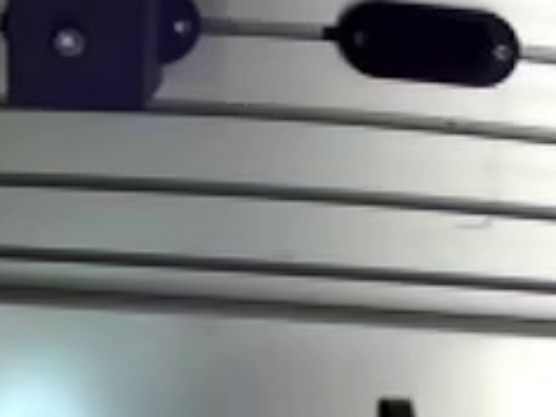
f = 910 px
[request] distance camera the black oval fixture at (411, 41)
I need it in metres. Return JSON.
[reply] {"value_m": 0.495}
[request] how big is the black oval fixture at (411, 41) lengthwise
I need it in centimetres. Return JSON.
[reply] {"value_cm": 10.9}
